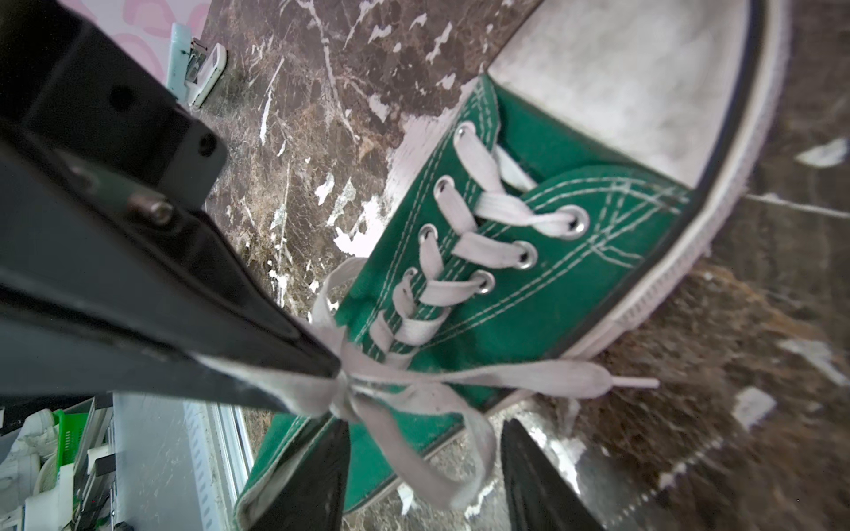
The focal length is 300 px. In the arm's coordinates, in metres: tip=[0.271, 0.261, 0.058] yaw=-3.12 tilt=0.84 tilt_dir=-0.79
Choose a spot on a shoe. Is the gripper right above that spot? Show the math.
Shoe: pixel (577, 189)
Spot straight below the gripper: (456, 415)
Offset right in the picture ~ 0.047 m
Offset up in the picture ~ 0.069 m
Picture right, in the arm's axes = (cos(yaw), sin(yaw)) = (cos(-3.12), sin(-3.12)) = (-1.000, -0.022)
Picture up, in the arm's axes = (-sin(yaw), cos(yaw)) = (0.022, -1.000)
Move = offset right * picture right + offset up * picture up = 0.047 * (-1.000, -0.022) + 0.069 * (0.022, -1.000) = (-0.045, -0.070) m
New position = tip + move = (0.271, 0.261) + (-0.045, -0.070) = (0.226, 0.191) m
Distance to move = sqrt((-0.045)**2 + (-0.070)**2) = 0.083 m
Lined up (within 0.02 m)? 0.083 >= 0.02, so no
